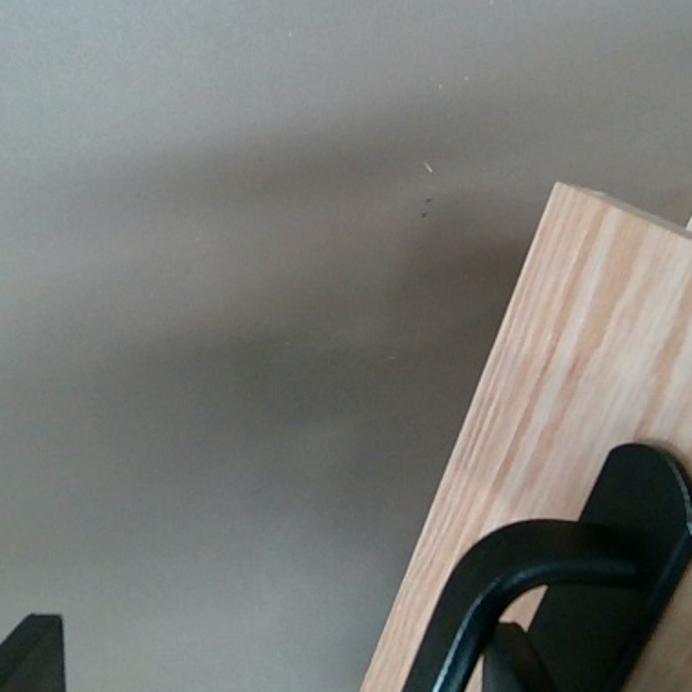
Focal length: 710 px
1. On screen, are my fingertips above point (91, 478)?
no
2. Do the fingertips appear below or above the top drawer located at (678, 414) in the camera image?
below
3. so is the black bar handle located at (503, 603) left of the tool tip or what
no
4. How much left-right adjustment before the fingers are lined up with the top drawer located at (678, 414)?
85 mm right
